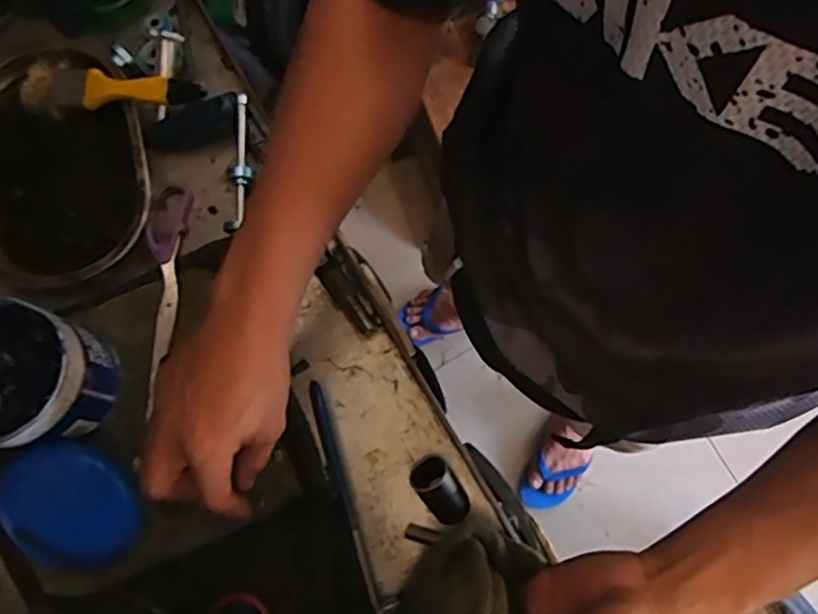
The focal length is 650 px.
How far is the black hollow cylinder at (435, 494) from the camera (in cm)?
49.4
